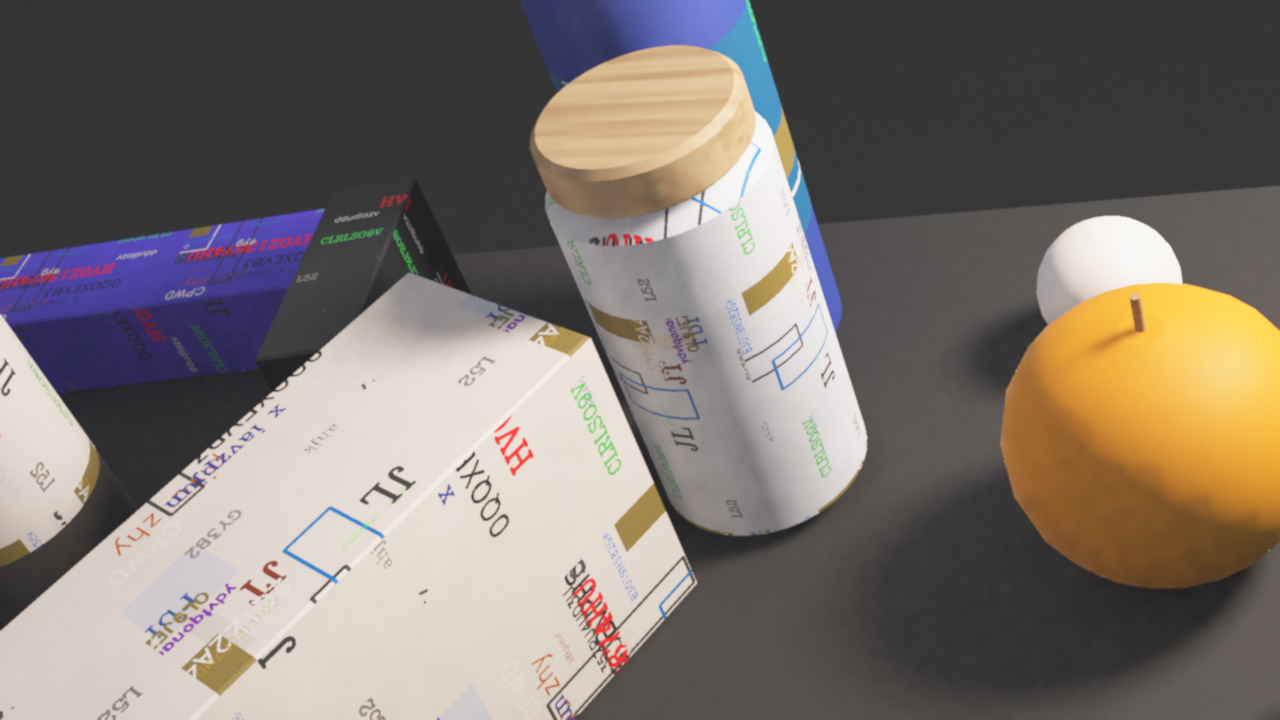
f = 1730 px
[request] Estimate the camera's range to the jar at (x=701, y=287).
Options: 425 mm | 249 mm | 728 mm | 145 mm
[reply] 425 mm
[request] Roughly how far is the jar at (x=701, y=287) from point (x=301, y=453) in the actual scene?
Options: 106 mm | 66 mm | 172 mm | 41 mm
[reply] 106 mm
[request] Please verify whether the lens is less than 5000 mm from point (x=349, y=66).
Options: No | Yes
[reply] Yes
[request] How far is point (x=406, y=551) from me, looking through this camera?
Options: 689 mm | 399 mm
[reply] 399 mm
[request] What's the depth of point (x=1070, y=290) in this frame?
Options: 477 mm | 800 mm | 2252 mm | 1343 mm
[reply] 477 mm
